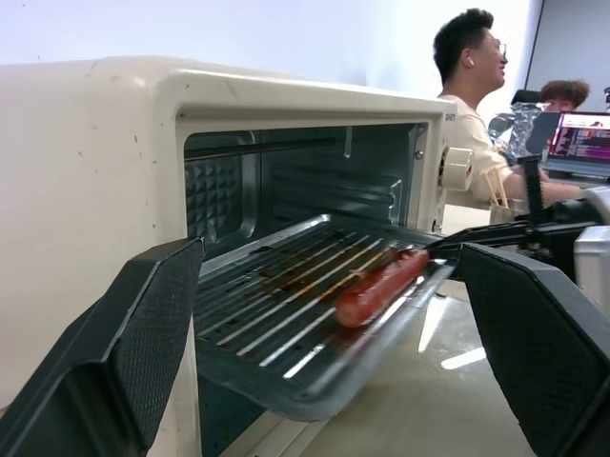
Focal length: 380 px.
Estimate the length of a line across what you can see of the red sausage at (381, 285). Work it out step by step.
Real span ≈ 2.2 cm
Edges: (372, 271), (392, 300)
Span in the image = √((392 - 372)² + (300 - 271)²) = 35 px
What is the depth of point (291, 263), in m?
0.301
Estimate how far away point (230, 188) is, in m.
0.440
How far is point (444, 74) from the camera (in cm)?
101.1
